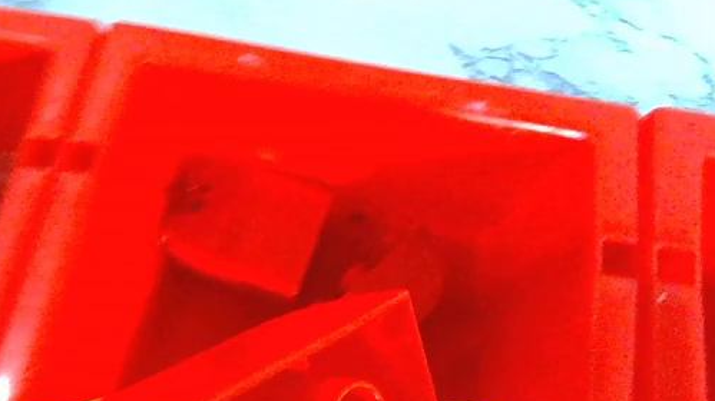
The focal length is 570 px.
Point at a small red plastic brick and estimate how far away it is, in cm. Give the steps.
Position in the image: (244, 222)
Opposite edges: (171, 199), (314, 247)
Size in pixels = √((314 − 171)² + (247 − 199)²) = 151 px
Real size ≈ 4.4 cm
Depth = focal length × real size ÷ size in pixels = 570 × 4.4 ÷ 151 = 16.6 cm
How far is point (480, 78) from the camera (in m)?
0.210
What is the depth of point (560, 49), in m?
0.212
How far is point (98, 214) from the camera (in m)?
0.121
